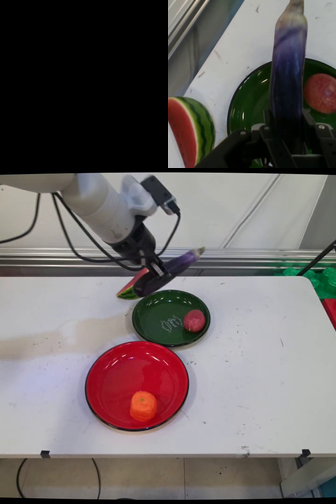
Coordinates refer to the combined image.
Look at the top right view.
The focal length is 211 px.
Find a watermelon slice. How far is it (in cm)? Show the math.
Pixel: (189, 127)
Edges: (174, 135), (212, 120)
Size in pixels = sqrt((212 - 174)**2 + (135 - 120)**2) = 41 px
True size ~ 7.3 cm
Depth = focal length * true size / size in pixels = 211 * 7.3 / 41 = 37.6 cm
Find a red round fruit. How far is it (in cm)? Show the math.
Pixel: (324, 93)
Edges: (316, 110), (333, 76)
Size in pixels = sqrt((333 - 316)**2 + (110 - 76)**2) = 38 px
True size ~ 6.2 cm
Depth = focal length * true size / size in pixels = 211 * 6.2 / 38 = 34.4 cm
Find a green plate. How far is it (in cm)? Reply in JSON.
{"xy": [247, 105], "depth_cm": 39.9}
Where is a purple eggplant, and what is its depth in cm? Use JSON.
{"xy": [287, 73], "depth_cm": 15.5}
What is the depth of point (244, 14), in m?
0.467
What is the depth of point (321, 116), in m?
0.372
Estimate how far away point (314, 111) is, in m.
0.377
